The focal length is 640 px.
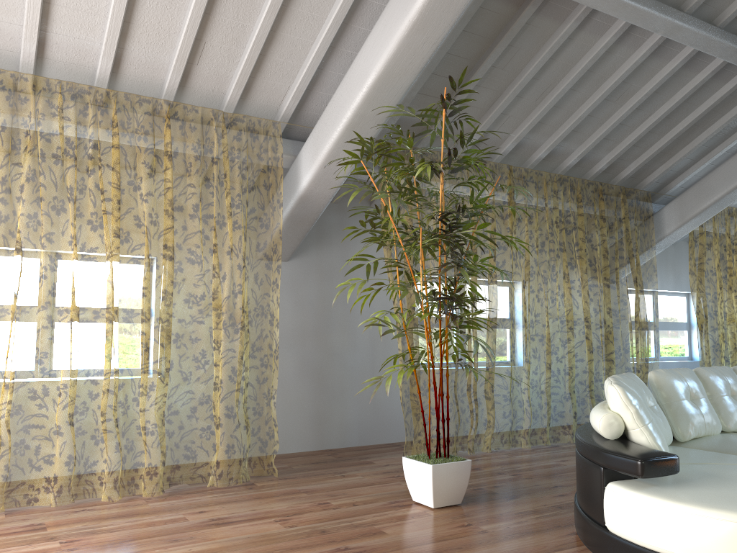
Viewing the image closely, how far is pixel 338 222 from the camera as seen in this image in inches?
232

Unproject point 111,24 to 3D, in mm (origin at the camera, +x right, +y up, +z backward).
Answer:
(-1522, 1492, -3776)

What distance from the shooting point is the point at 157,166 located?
1098 centimetres

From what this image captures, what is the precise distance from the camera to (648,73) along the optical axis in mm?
5419

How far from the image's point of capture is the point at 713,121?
247 inches

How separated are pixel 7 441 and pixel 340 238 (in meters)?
7.54

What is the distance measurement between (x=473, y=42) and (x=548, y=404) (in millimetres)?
9423

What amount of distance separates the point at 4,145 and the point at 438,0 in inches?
390

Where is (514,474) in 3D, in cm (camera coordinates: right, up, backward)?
(106, -144, -462)

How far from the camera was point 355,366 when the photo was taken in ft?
19.2

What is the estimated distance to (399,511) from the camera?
12.0 feet

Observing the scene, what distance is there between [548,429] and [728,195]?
691 cm

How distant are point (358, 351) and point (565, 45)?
3.10 meters

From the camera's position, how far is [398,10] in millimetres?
3714

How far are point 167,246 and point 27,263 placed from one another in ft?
20.4

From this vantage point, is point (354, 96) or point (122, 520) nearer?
point (122, 520)

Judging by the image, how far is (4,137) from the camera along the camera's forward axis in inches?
428

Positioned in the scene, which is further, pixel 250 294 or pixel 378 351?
pixel 250 294

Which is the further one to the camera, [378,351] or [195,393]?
[195,393]

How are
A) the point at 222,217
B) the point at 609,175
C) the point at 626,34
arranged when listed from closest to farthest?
the point at 626,34 → the point at 609,175 → the point at 222,217

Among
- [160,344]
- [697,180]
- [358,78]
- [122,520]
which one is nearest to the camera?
[122,520]

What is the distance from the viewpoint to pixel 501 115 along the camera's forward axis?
17.9 ft

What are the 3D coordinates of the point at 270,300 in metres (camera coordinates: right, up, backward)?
(-1.49, -0.37, -9.74)
